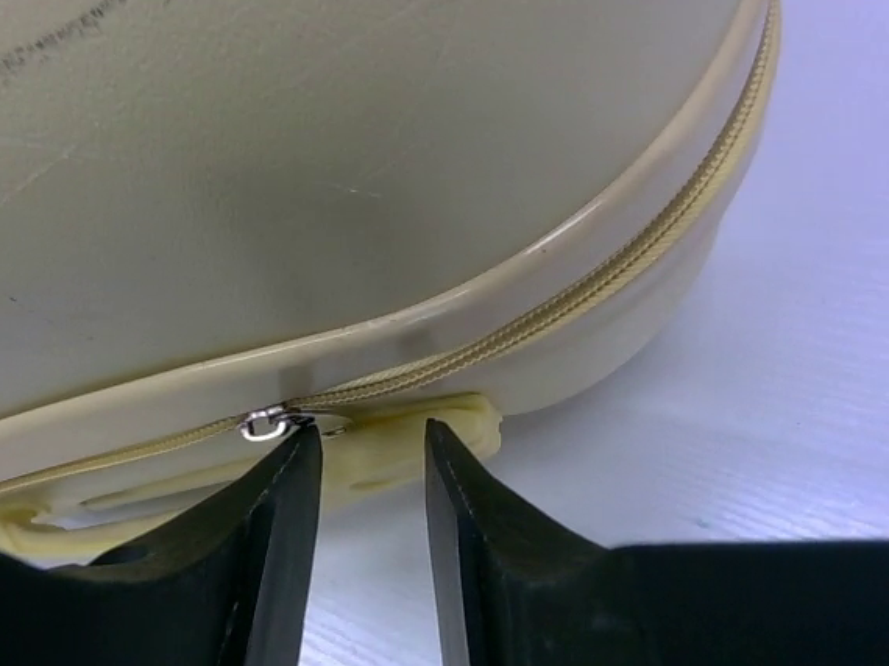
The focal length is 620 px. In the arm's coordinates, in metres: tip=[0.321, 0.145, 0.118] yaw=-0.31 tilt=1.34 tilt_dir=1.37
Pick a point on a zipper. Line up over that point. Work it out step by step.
Zipper: pixel (262, 425)
Spot straight below the gripper: (370, 444)
Error right in the picture ≈ -0.014 m
Error up in the picture ≈ -0.001 m
Picture right, in the arm's axes = (cos(yaw), sin(yaw)) = (cos(-0.31), sin(-0.31)) = (0.952, -0.305)
Picture up, in the arm's axes = (-sin(yaw), cos(yaw)) = (0.305, 0.952)
Move = error right × picture right + error up × picture up = -0.014 × (0.952, -0.305) + (-0.001) × (0.305, 0.952) = (-0.014, 0.003) m
Goal = tip + move = (0.321, 0.145) + (-0.014, 0.003) = (0.307, 0.148) m
Distance to move = √((-0.014)² + 0.003²) = 0.014 m
Lined up to begin with (within 0.02 m)? 0.014 < 0.02, so yes
